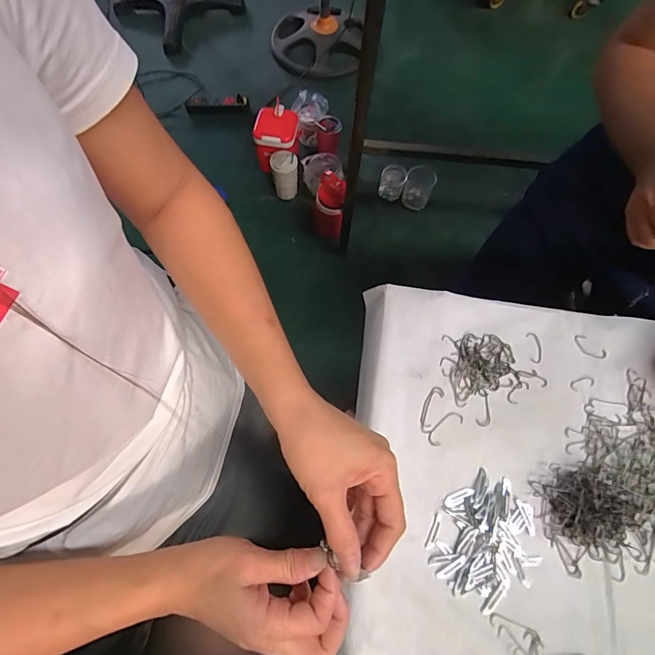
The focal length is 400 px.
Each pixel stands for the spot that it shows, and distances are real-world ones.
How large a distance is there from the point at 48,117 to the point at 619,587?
1.931ft

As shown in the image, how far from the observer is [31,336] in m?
0.177

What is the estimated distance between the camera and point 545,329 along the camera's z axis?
503mm

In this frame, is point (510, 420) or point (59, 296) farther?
point (510, 420)

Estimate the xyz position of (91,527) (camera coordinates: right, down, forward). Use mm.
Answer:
(-190, 160, 315)

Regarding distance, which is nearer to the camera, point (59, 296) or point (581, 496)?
point (59, 296)

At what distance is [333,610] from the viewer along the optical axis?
0.911 ft

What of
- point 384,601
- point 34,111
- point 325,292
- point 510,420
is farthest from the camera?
point 325,292

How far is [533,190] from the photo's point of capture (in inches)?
30.73

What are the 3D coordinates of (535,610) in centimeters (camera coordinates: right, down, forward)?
(19.9, 27.1, 40.2)

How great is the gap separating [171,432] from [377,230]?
1295mm

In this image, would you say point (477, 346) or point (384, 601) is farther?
point (477, 346)

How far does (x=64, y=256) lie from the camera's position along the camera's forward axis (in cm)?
18.0

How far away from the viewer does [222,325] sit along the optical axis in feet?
0.961

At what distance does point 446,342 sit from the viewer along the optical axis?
1.597ft

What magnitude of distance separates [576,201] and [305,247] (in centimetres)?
95.8

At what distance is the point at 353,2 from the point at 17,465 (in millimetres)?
2326

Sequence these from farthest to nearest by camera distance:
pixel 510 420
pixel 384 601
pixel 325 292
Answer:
1. pixel 325 292
2. pixel 510 420
3. pixel 384 601

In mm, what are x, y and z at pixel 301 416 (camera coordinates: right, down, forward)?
(-18, 58, 261)

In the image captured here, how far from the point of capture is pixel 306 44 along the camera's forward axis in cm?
168.0

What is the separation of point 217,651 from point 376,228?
1377 millimetres

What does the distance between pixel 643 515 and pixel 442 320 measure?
280mm

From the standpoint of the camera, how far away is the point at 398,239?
1.511 meters
